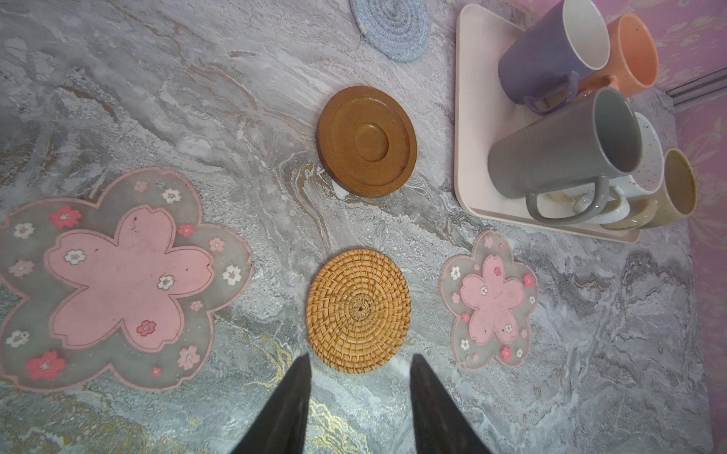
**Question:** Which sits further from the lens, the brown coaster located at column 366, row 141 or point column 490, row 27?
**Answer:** Point column 490, row 27

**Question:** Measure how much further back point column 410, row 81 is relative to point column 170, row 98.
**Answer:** 9.2 centimeters

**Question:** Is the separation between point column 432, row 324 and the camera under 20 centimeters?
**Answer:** Nope

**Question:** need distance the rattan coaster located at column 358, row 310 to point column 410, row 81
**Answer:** 25.0 centimeters

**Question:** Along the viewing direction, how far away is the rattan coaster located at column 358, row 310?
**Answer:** 24.4 centimeters

